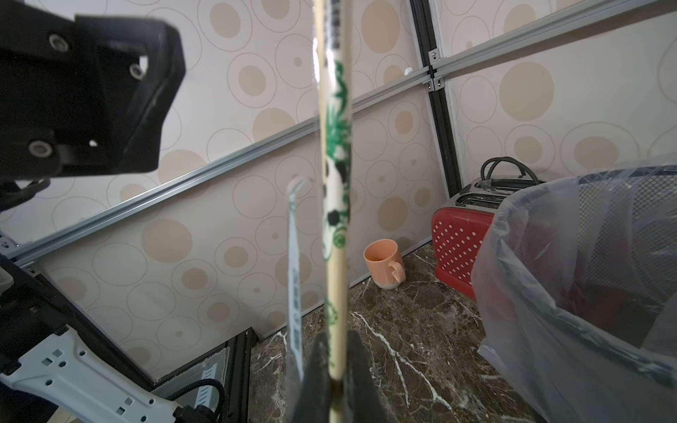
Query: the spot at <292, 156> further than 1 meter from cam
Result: nope
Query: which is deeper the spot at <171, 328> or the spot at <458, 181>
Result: Given the spot at <171, 328> and the spot at <458, 181>, the farther one from the lens is the spot at <458, 181>.
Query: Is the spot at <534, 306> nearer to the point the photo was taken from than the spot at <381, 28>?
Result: yep
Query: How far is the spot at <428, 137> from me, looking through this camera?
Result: The camera's distance to the spot at <428, 137> comes out to 0.698 meters.
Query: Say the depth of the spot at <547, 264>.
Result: The range from the camera to the spot at <547, 264> is 0.289 meters.
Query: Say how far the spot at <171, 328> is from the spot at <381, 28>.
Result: The real-world distance between the spot at <171, 328> and the spot at <381, 28> is approximately 0.896 meters.
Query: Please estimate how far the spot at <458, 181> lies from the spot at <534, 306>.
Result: Measured in 3D, the distance from the spot at <458, 181> to the spot at <534, 306> is 0.624 meters.
